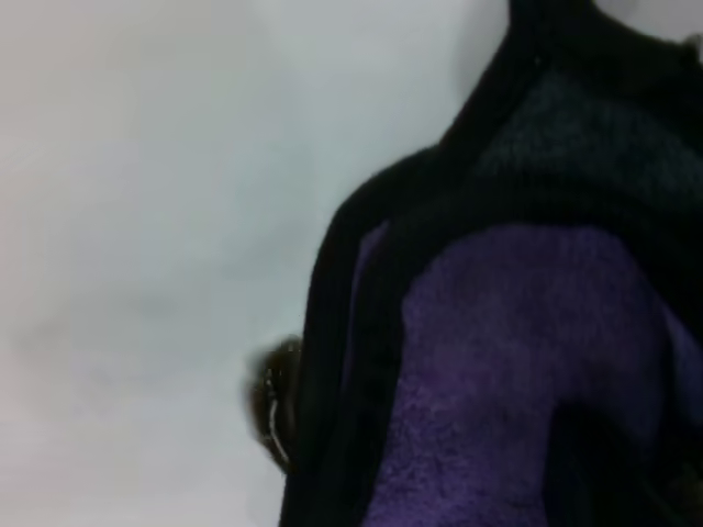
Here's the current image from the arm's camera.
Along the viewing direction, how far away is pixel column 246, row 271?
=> 13.9 centimeters
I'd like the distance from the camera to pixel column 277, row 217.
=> 13.4 centimeters
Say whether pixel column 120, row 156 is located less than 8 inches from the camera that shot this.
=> yes
